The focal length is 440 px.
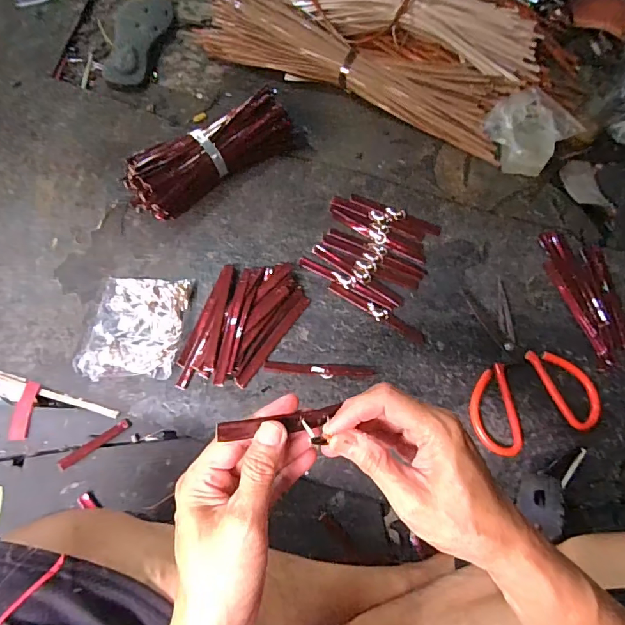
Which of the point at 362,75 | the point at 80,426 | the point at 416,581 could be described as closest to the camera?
the point at 416,581

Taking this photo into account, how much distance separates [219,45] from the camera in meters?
0.769

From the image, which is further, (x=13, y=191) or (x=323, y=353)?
(x=13, y=191)

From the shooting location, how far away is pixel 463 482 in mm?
269

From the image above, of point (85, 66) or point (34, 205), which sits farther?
point (85, 66)

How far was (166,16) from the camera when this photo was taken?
0.804 metres

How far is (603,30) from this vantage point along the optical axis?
81.1 cm

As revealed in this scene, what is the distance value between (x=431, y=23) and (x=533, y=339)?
542 mm

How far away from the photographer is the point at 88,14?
2.642 feet

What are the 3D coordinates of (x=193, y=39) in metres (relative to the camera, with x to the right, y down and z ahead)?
(-0.213, -0.491, 0.794)

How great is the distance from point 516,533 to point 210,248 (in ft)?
1.626

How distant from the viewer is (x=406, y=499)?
0.899 ft

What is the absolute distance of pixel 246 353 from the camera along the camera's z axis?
560mm

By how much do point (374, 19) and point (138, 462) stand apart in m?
0.762

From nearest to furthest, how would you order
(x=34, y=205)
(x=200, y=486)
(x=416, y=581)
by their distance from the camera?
(x=200, y=486), (x=416, y=581), (x=34, y=205)

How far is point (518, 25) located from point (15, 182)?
82.9 cm

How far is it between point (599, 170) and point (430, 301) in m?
0.391

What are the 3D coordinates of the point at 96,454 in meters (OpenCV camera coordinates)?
(-0.259, 0.169, 0.529)

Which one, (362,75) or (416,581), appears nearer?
(416,581)

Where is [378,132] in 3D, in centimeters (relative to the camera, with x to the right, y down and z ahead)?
(10.9, -29.8, 73.3)

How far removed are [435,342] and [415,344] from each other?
1.06 inches

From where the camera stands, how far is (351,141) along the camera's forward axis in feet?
2.355

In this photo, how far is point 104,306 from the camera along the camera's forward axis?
58.3 centimetres
